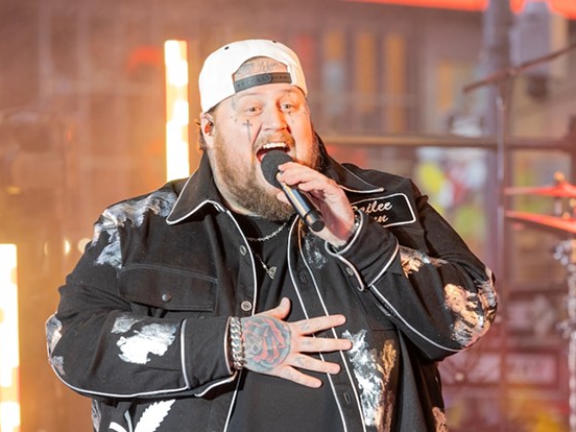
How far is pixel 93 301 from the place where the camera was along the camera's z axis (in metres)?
3.51

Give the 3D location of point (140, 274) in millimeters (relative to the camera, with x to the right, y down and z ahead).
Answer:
(-286, 114, 3490)

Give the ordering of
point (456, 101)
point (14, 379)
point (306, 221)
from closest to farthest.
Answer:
point (306, 221)
point (14, 379)
point (456, 101)

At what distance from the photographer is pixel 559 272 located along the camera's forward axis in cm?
2603

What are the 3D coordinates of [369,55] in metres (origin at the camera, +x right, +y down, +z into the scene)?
(1.45, -2.84, 32.04)

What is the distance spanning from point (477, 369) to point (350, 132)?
7.34 ft

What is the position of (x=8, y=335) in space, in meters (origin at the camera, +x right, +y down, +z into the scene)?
(-0.87, 0.37, 5.65)

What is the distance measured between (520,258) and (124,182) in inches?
272

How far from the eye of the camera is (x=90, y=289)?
3.53 m

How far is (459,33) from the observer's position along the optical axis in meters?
31.4

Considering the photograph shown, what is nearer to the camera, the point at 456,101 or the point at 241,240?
the point at 241,240

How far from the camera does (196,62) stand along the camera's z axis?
6002mm

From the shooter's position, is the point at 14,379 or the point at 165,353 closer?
the point at 165,353

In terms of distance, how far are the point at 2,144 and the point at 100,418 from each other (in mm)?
3149

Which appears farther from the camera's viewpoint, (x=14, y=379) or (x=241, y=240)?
(x=14, y=379)

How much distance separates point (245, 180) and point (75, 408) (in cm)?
310

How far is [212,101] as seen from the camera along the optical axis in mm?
3911

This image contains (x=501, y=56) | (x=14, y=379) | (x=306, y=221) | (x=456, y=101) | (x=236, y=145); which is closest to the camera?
(x=306, y=221)

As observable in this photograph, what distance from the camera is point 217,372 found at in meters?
3.22

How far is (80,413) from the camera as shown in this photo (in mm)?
6701

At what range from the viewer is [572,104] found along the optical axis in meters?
29.3

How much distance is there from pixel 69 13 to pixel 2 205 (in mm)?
3792

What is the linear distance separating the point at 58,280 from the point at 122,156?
2160 centimetres
